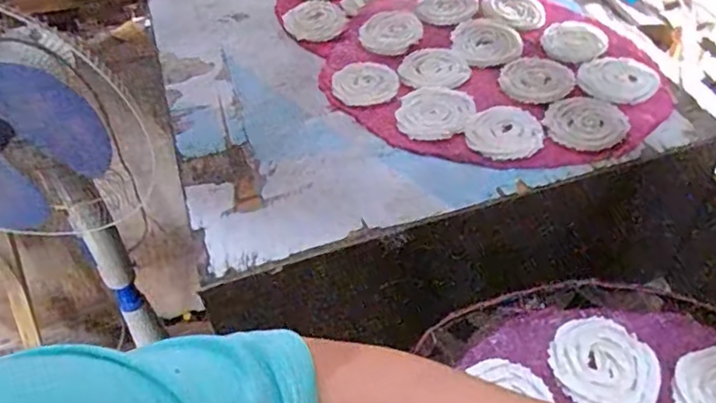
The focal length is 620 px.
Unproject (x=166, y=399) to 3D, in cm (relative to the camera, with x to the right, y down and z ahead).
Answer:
(-8.4, 8.7, 28.6)

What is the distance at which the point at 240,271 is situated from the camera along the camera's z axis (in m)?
0.510

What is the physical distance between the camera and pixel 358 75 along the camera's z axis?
68.3 centimetres

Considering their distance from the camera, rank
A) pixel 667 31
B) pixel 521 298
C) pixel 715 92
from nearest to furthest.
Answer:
pixel 521 298 → pixel 715 92 → pixel 667 31

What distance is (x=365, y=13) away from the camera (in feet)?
2.530

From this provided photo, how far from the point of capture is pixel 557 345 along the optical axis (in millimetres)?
479

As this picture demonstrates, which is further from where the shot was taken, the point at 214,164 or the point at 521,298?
the point at 214,164

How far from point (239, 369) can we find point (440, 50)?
486mm

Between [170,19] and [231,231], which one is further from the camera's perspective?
[170,19]

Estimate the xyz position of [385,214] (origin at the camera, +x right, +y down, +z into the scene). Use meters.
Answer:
(0.025, 0.010, 0.542)

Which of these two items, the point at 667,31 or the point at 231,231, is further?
the point at 667,31

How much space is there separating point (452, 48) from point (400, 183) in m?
0.222

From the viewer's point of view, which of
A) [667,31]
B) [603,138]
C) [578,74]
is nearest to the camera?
[603,138]

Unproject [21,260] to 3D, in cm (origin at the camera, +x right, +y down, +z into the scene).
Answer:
(-66.2, 11.2, 126.6)

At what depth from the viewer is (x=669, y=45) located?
37.28 inches

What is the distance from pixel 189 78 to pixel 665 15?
0.758m

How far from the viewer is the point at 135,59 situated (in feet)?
3.582

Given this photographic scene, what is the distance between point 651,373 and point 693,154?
0.808 ft

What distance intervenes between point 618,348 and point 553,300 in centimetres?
6.1

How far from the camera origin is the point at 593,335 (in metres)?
0.479

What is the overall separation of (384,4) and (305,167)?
305 mm

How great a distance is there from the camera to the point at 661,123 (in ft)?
1.980

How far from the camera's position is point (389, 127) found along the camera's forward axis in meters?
0.624
